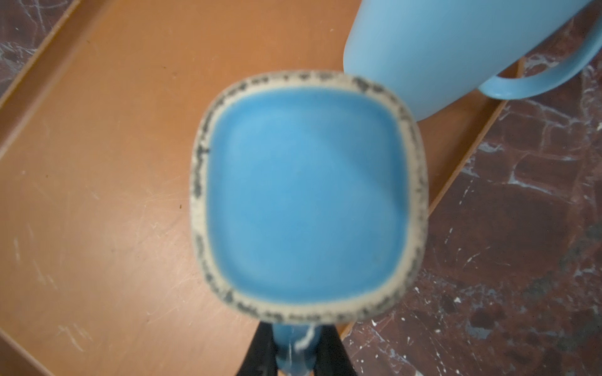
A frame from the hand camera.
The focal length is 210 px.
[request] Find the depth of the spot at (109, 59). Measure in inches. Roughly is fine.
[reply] 6 inches
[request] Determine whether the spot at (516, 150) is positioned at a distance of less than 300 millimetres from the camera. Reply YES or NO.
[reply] YES
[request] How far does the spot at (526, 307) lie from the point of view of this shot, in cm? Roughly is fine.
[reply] 15 centimetres
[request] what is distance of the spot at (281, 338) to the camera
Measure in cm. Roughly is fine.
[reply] 6 centimetres
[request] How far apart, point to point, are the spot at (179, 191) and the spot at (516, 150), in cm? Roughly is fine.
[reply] 24 centimetres
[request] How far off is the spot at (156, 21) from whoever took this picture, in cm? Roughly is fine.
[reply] 15 centimetres
